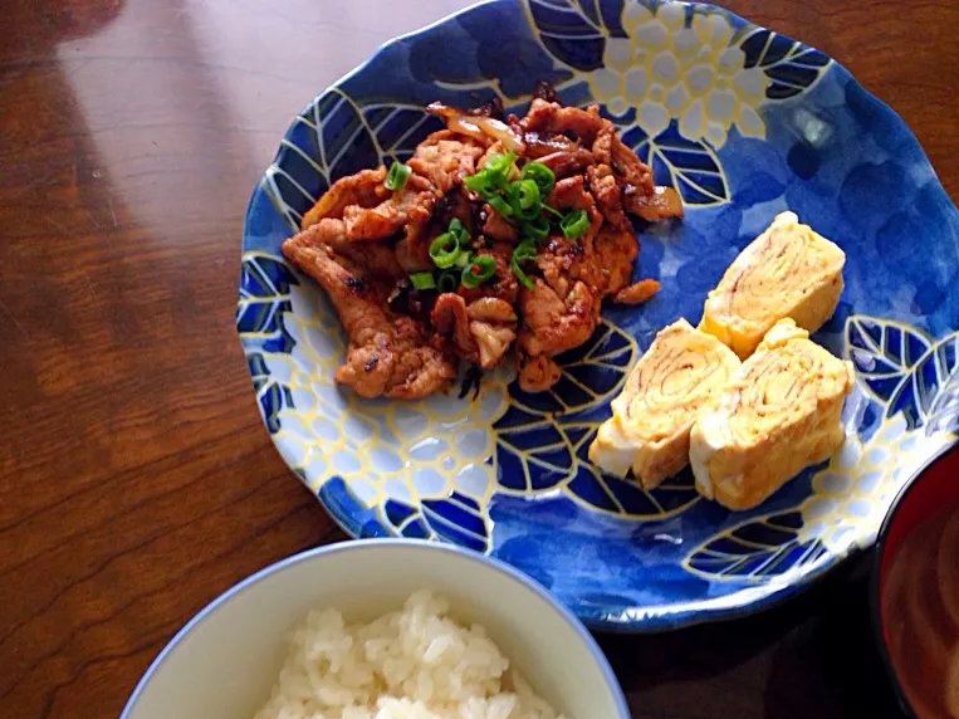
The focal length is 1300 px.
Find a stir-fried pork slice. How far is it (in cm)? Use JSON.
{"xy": [370, 323], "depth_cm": 41.1}
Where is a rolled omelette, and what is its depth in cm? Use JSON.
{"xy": [769, 419], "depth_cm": 38.9}
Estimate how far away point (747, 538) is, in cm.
39.6
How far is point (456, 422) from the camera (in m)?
0.413
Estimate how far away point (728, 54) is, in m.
0.453
